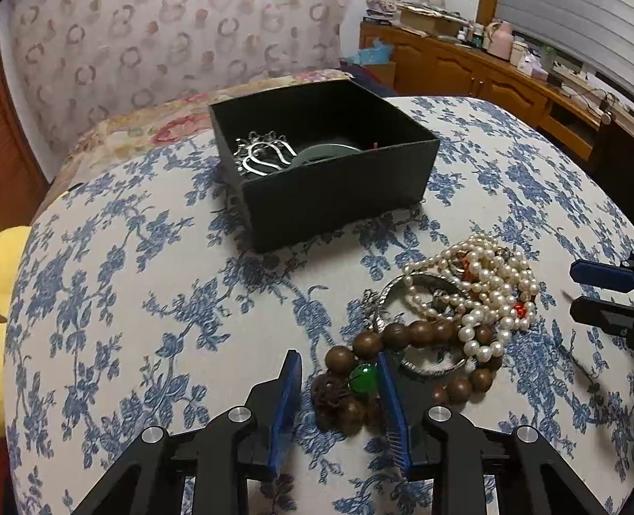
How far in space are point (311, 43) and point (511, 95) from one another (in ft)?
4.554

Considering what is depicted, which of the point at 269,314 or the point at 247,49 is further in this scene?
the point at 247,49

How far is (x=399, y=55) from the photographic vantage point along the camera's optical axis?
153.7 cm

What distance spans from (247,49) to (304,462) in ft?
7.094

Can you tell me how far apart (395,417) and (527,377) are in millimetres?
112

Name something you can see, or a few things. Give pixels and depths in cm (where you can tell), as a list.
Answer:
- silver hair ornament (263, 154): 24.2 cm
- floral bed cover (124, 318): 15.4 cm
- black box (335, 198): 17.1 cm
- wooden bead bracelet (407, 335)

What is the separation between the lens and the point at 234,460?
0.191 ft

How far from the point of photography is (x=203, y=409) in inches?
4.89

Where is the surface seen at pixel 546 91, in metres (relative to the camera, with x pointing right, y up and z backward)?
(0.946, 0.747, -0.824)

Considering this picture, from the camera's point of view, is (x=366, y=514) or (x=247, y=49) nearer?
(x=366, y=514)

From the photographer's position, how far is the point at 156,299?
163 mm

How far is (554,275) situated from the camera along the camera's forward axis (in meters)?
0.171

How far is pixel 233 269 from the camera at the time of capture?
0.176 metres

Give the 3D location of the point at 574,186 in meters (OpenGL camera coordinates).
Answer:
(0.312, 0.098, -0.253)

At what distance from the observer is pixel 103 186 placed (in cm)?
24.5

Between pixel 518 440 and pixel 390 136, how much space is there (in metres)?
0.216

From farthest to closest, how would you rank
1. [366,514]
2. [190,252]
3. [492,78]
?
[492,78] → [190,252] → [366,514]

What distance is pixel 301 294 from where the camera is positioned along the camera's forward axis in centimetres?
16.5
